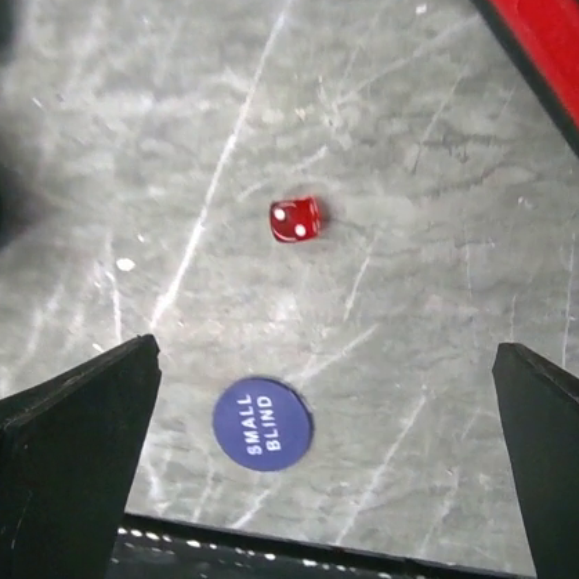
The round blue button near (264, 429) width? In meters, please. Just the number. 0.048
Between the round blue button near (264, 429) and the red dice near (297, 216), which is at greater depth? round blue button
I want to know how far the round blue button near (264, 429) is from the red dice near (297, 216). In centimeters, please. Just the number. 10.6
